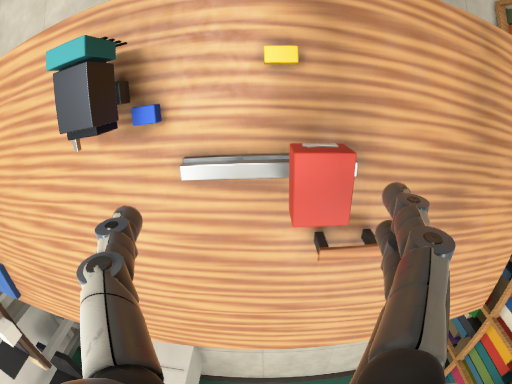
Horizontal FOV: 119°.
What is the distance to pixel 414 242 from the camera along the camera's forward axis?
0.066 meters

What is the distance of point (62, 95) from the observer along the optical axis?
218 millimetres

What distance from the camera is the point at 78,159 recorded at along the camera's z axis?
1.231 feet

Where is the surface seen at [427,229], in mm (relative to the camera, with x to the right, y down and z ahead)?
(60, 13, 71)

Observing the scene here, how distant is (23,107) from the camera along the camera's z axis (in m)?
0.331

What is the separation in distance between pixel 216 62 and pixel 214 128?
3.85 inches

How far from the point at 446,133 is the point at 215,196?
0.419m

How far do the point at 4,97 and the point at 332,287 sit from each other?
845 millimetres

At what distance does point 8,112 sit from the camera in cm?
33.3

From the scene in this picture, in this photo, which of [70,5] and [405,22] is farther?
[70,5]

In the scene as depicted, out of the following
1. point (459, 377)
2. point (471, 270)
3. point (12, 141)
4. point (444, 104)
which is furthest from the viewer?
point (459, 377)

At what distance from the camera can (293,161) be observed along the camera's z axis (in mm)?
260

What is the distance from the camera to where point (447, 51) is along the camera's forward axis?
280 mm

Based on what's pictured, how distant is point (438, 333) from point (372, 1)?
0.412 metres

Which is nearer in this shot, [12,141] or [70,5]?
[12,141]

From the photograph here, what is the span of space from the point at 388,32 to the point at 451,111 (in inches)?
6.96

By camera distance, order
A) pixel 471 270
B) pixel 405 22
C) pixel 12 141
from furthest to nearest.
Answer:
1. pixel 471 270
2. pixel 12 141
3. pixel 405 22

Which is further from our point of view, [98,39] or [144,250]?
[144,250]

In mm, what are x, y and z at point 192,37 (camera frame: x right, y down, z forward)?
(-91, -222, 300)

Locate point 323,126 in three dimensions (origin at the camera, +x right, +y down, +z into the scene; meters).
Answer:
(0.099, -0.096, 0.346)

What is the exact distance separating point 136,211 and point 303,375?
2.604 m

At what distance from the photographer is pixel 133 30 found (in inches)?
11.48

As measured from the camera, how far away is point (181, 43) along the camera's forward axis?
303 mm
